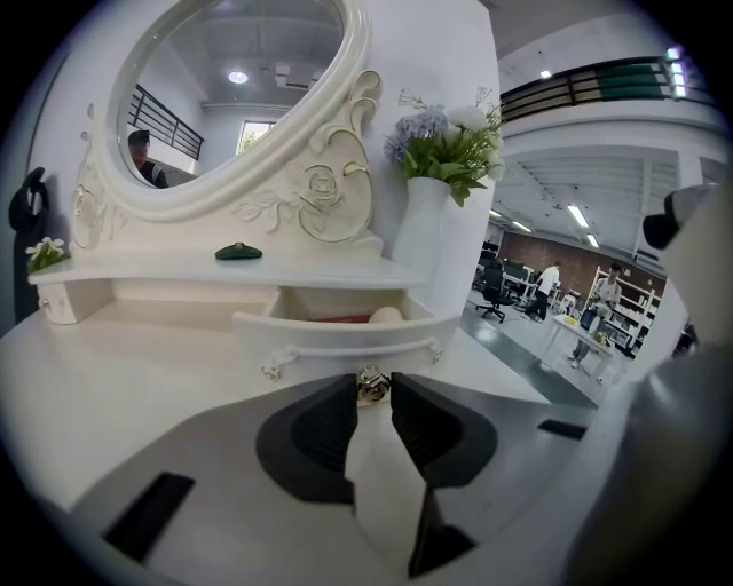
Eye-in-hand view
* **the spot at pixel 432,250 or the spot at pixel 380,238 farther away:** the spot at pixel 380,238
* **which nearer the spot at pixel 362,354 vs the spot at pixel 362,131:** the spot at pixel 362,354
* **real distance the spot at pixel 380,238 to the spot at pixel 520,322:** 4483 mm
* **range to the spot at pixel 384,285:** 177 mm
